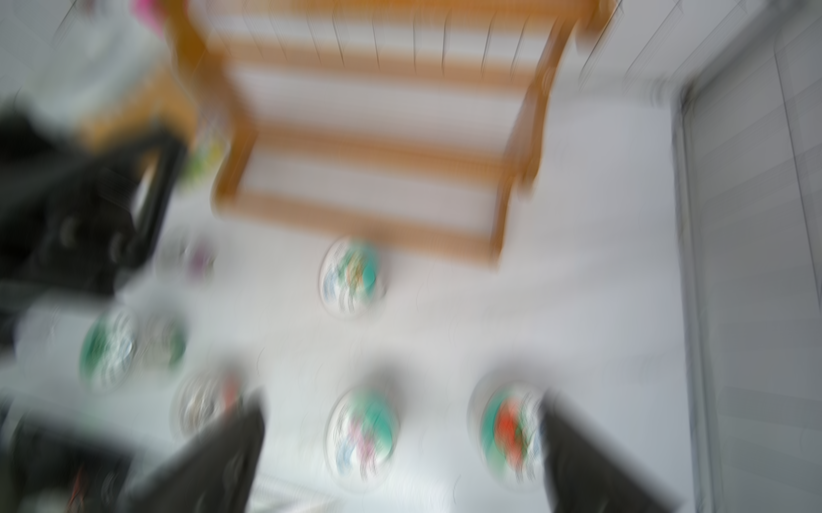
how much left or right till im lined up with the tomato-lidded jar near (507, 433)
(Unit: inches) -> Probably 4.6 inches to the right.
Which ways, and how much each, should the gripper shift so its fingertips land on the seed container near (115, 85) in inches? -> 5.5 inches to the left, 3.8 inches up and 3.7 inches forward from the fingertips.
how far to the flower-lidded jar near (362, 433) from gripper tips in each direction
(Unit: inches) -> Shift 1.7 inches to the left, 8.9 inches down and 5.7 inches forward.
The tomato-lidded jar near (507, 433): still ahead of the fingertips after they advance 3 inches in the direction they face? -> Yes.
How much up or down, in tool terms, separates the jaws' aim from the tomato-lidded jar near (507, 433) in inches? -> You need 8.5 inches down.
